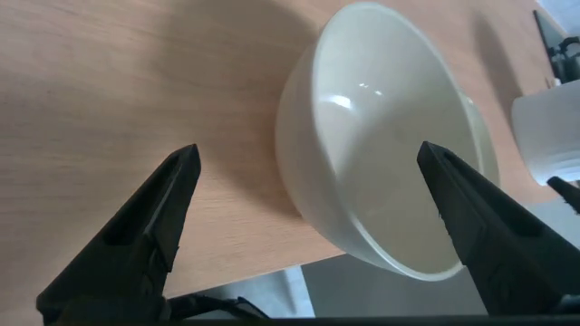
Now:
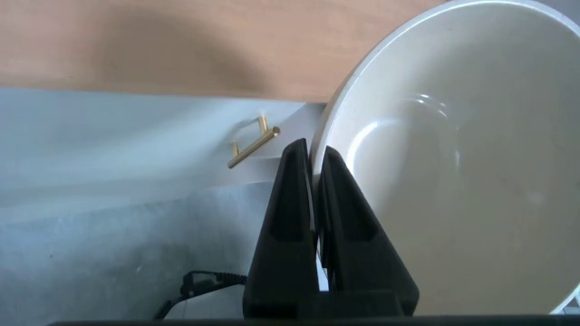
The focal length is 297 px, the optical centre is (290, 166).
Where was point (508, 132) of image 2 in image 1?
out of view
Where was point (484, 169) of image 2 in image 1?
out of view
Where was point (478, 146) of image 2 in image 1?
out of view
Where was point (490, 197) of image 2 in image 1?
out of view
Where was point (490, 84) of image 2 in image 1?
out of view
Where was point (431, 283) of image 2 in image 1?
out of view
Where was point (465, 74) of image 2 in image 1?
out of view
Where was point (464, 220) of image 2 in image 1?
out of view
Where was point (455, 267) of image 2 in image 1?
out of view
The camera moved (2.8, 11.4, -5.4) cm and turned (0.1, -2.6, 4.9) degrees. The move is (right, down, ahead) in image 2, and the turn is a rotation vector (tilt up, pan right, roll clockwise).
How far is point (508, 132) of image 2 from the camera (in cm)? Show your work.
Match in image 1: out of view, so can't triangulate
Estimated depth: about 17.4 cm
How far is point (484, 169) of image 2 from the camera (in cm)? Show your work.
Match in image 1: out of view, so can't triangulate
Estimated depth: about 18.2 cm
